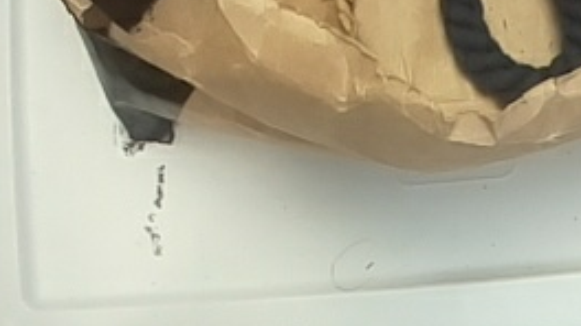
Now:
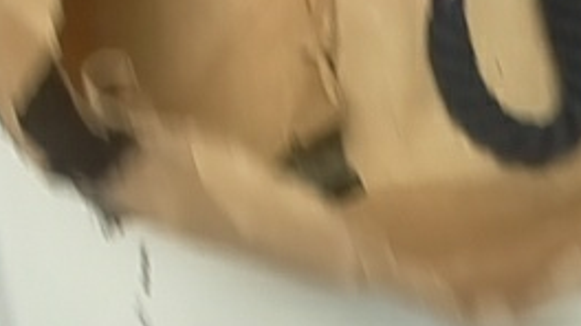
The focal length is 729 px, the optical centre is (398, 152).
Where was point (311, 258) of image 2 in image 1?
[311, 86]
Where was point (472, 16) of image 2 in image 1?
out of view
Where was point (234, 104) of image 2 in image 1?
hidden
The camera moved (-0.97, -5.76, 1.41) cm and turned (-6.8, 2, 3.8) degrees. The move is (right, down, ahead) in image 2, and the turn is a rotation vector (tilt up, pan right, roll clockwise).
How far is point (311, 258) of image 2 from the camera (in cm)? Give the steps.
In image 1: (311, 86)
Lens distortion: small
Corrected for the turn = (311, 86) rotated by (6.8, -2, -3.8) degrees = (276, 4)
Parallax in y = 4 - 258 = -254 px
Pixels from centre = 4 - 152 = -148 px
Depth = (focal length * move down - pixels from centre * move ahead) / parallax = (729 * (-5.76) - (-148) * 1.41) / (-254) = (-4199.04 - (-208.68)) / (-254) = -3990.36 / (-254) = 15.7 cm
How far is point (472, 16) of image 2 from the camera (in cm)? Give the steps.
In image 1: out of view, so can't triangulate
Estimated depth: about 27.5 cm
